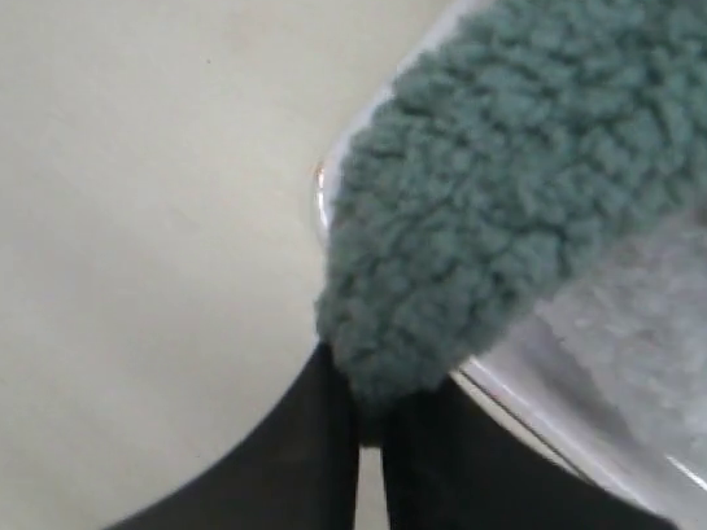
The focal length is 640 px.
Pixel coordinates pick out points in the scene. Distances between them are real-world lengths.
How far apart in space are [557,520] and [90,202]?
0.213 metres

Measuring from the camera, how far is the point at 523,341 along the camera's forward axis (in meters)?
0.216

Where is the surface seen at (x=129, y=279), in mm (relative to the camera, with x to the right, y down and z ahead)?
(-80, 5, 228)

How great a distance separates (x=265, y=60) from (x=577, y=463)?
176 millimetres

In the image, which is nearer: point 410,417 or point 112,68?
point 410,417

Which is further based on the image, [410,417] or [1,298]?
[1,298]

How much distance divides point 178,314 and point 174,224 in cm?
3.2

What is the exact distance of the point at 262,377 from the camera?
221mm

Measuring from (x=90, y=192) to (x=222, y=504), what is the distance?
7.73 inches

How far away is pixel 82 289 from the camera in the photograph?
228mm

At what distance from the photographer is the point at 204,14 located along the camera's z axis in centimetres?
24.0

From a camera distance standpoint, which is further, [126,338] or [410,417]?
[126,338]

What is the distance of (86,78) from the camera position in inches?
9.42

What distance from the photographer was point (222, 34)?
23.9 centimetres

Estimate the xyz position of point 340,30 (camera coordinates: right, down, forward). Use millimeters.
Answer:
(-5, -88, 236)

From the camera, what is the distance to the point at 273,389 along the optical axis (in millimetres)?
220

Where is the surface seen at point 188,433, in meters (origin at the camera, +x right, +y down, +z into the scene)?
(-0.055, 0.057, 0.219)

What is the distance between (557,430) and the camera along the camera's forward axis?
8.28 inches

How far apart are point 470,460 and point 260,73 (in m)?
0.195

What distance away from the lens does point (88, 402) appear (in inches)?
8.74

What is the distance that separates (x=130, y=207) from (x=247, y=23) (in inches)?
3.24
